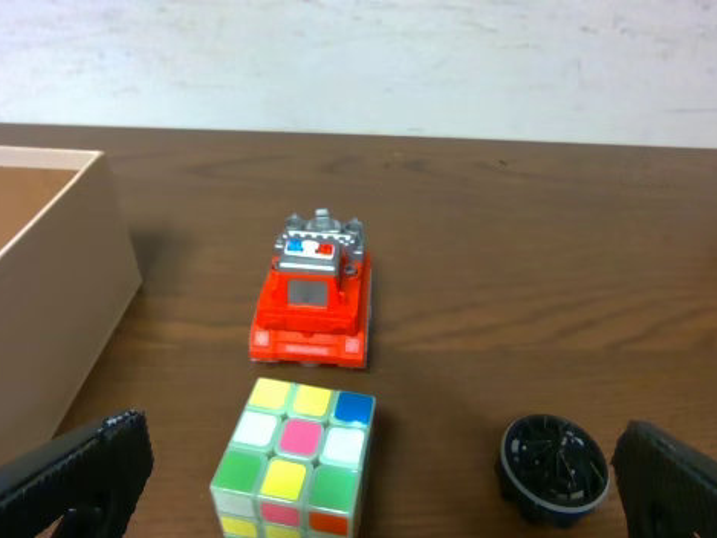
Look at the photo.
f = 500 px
### To line the hand up with the colour cube near x=294, y=462, how far left or right, and how far up or down? In inches, please.
left 1.3, down 3.1

### How far does the hand have to reach forward to get level with the red toy truck near x=314, y=294? In inches, please. Digits only.
7.1

### Should the jaws be shifted right to match up with the red toy truck near x=314, y=294?
no

### How far must I push the gripper forward so the fingertips line up with the colour cube near x=294, y=462? In inches, please. Digits only.
3.0

